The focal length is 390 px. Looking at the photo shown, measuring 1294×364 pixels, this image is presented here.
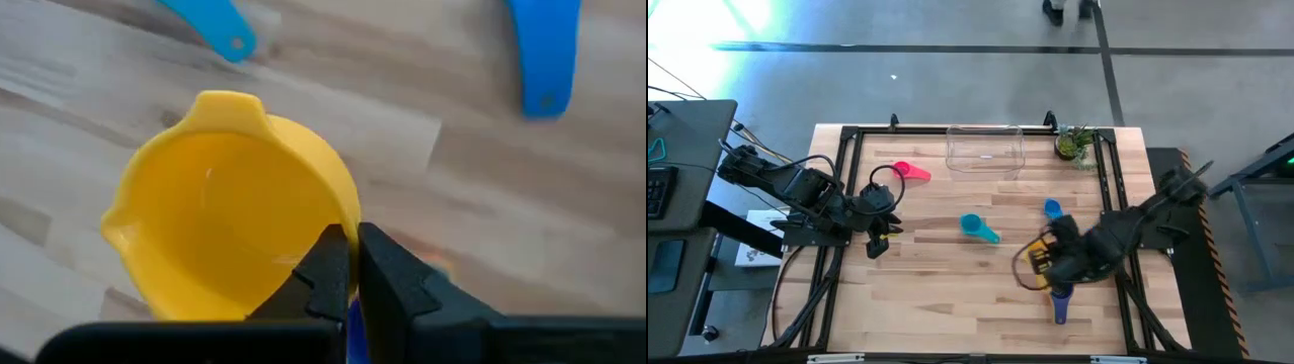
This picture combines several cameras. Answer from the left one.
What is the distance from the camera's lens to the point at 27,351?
350 millimetres

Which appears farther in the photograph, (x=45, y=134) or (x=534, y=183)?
(x=45, y=134)

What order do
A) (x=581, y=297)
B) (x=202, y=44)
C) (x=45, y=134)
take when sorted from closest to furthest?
(x=581, y=297) → (x=202, y=44) → (x=45, y=134)

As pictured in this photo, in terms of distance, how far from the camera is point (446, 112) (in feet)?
0.94

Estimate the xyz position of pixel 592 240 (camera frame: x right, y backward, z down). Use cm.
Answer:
(19.1, -27.5, 4.1)

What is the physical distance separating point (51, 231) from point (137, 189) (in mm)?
298

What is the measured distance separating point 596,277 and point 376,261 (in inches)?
10.72

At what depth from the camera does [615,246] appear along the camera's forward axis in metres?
0.27

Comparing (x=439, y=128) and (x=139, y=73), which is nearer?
(x=439, y=128)

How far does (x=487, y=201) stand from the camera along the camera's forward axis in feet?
0.93

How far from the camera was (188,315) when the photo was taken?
0.390 feet

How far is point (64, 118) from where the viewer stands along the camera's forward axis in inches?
13.17

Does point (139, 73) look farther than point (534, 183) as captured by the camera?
Yes

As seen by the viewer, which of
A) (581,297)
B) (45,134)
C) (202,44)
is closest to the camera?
(581,297)

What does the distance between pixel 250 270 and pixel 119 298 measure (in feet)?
0.85

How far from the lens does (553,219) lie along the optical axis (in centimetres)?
27.8

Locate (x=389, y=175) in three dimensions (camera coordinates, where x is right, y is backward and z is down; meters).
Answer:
(0.050, -0.294, -0.005)

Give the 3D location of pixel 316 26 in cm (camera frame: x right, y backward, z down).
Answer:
(-0.5, -29.7, -12.1)

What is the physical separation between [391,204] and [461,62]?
117 millimetres

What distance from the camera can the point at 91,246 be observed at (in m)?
0.34

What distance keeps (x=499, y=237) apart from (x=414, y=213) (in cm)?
6.4

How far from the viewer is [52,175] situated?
0.34m

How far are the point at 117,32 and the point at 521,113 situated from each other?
333mm
